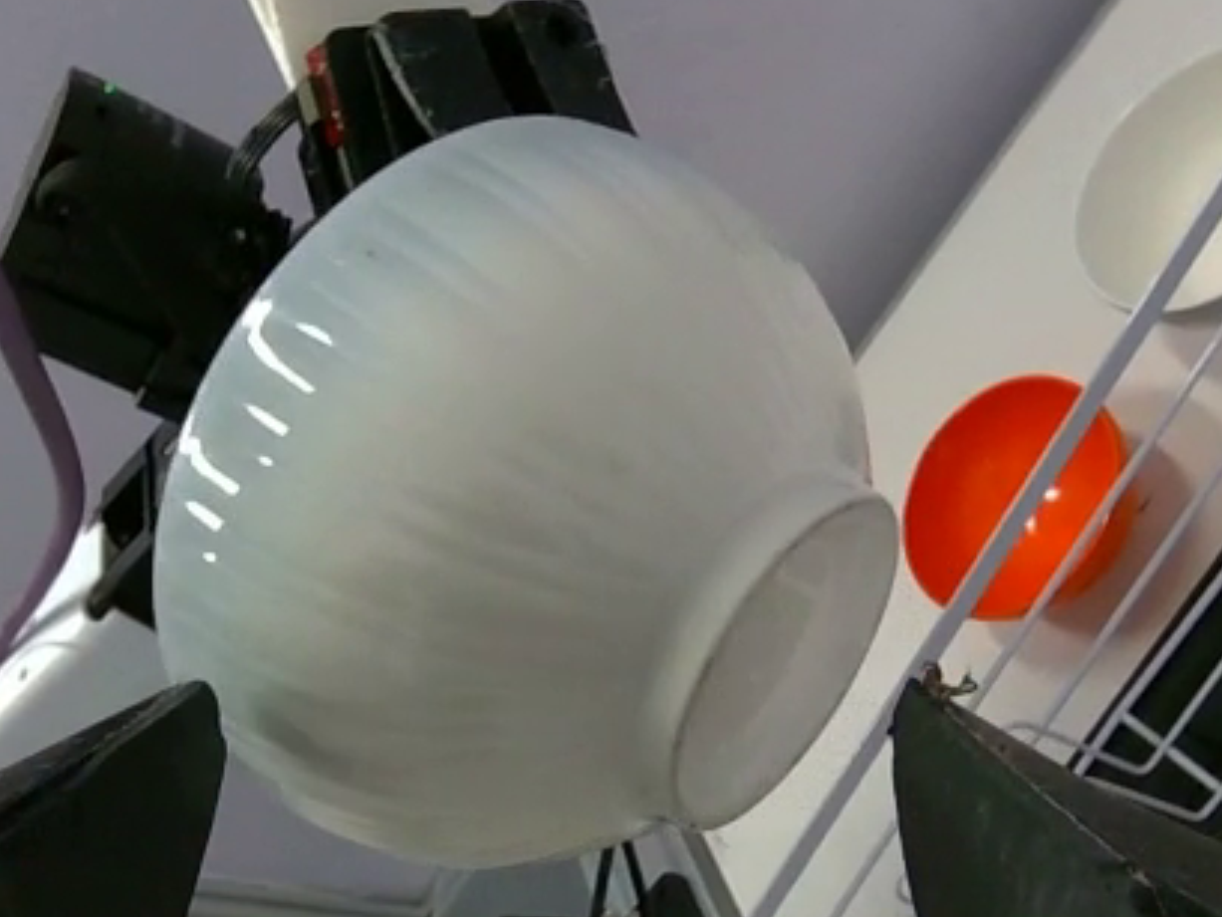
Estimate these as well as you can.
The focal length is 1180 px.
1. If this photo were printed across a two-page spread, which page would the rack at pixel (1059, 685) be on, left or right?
Right
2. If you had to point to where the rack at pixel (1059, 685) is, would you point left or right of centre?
Right
